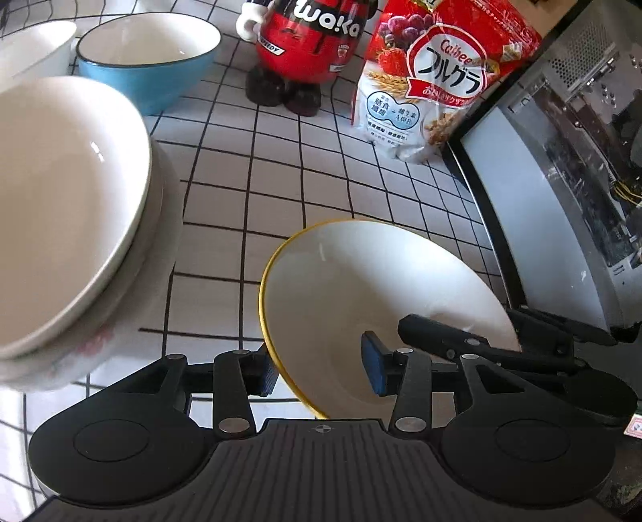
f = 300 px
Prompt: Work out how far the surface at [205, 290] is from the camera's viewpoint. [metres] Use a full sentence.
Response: The surface at [205, 290] has a depth from the camera of 0.183 m.

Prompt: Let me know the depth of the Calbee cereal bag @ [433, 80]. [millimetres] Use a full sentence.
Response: The z-distance from the camera to the Calbee cereal bag @ [433, 80] is 256 mm.

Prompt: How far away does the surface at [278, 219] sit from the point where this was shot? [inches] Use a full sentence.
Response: From the lens, the surface at [278, 219] is about 9.1 in away.

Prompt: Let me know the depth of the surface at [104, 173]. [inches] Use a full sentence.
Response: The surface at [104, 173] has a depth from the camera of 6.5 in.

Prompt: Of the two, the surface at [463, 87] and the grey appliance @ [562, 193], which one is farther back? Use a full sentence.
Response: Of the two, the surface at [463, 87] and the grey appliance @ [562, 193], the farther is the surface at [463, 87].

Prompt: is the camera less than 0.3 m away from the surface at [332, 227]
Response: Yes

